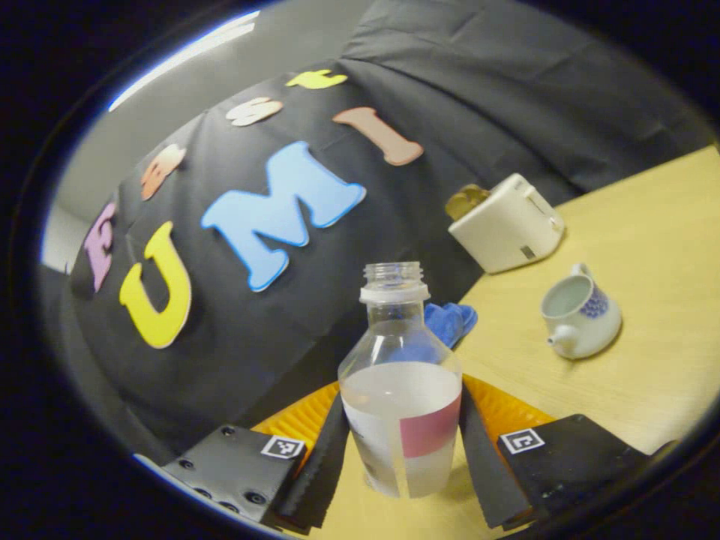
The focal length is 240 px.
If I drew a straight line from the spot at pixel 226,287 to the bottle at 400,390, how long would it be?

21.6 inches

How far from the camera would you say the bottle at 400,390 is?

3.5 inches

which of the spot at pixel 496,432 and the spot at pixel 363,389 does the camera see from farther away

the spot at pixel 363,389

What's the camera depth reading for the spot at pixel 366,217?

22.1 inches

